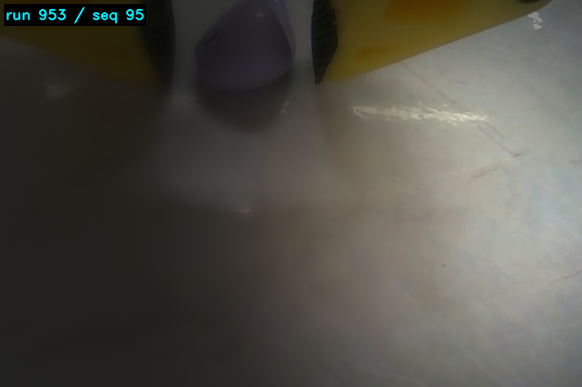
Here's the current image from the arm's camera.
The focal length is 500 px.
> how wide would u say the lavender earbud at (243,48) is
0.015 metres
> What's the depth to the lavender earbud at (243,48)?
Its depth is about 0.087 metres.
